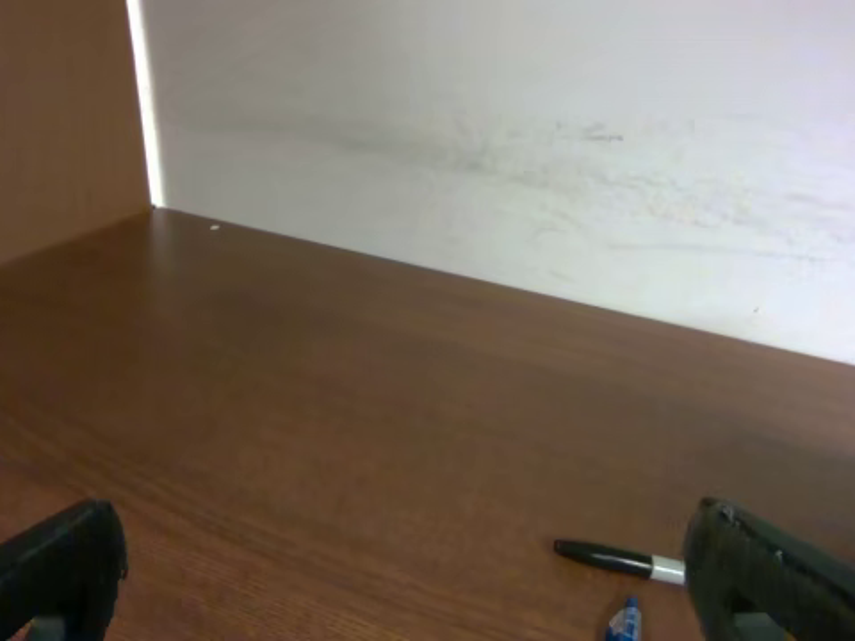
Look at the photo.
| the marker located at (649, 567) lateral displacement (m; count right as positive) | +0.128 |
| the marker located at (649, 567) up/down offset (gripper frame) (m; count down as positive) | +0.180 |
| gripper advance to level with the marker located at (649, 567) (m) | 0.147 |
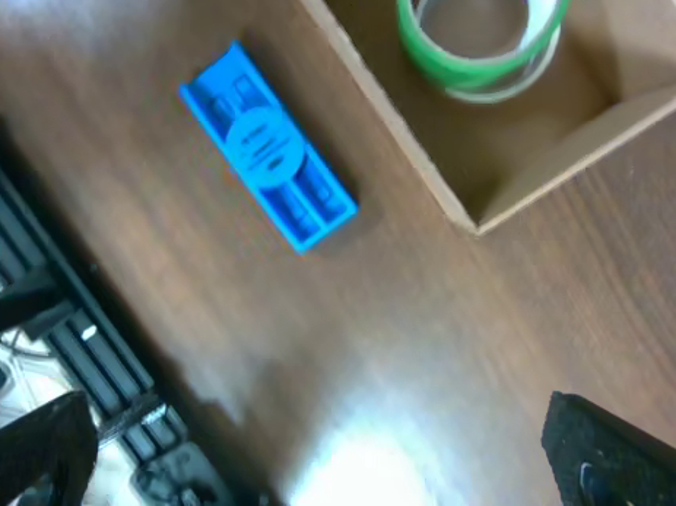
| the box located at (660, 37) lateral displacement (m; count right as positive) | +0.169 |
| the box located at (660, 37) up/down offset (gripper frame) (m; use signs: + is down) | -0.067 |
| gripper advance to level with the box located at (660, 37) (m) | 0.189 |
